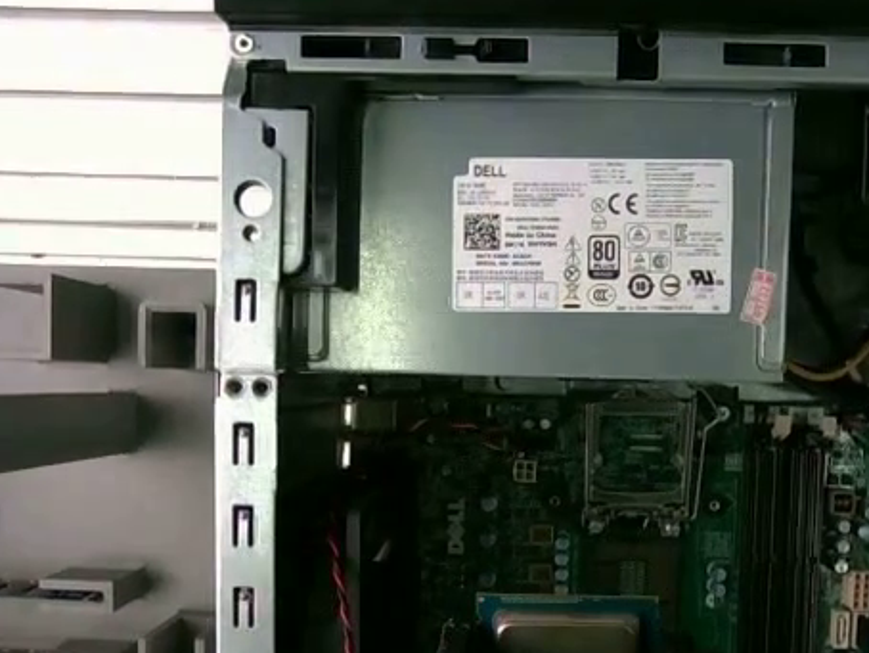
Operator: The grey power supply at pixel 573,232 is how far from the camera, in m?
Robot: approx. 0.211 meters
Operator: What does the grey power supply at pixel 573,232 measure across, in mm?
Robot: approx. 78 millimeters
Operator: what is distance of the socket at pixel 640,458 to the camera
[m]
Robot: approx. 0.354 meters
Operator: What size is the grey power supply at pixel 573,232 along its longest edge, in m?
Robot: approx. 0.118 meters
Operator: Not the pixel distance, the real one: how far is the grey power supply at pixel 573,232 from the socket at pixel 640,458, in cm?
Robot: approx. 16.4 centimeters
